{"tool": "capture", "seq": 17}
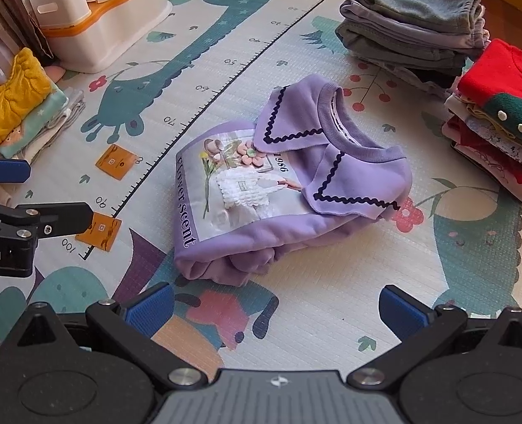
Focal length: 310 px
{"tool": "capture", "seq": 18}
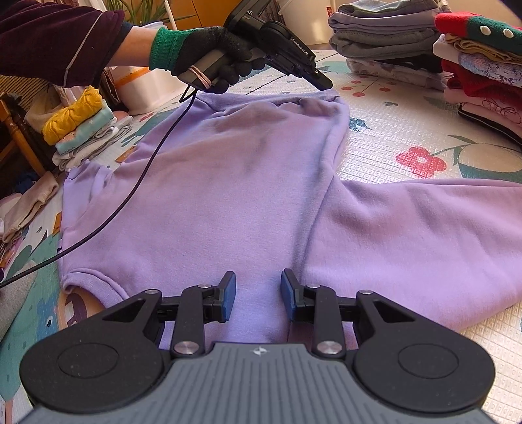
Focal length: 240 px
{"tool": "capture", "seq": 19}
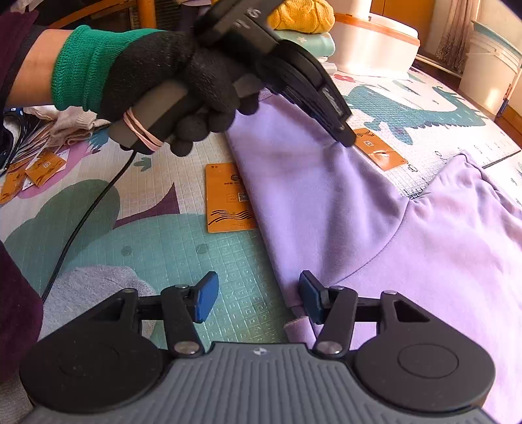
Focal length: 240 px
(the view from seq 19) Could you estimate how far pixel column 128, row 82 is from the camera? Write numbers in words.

Four inches

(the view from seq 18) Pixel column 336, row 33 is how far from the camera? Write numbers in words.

Sixteen inches

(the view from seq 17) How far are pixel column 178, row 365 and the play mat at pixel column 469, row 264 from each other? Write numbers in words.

Eighteen inches

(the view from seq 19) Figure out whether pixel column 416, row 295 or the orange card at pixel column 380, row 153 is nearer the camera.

Pixel column 416, row 295

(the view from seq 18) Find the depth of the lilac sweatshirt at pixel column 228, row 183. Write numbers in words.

Ten inches

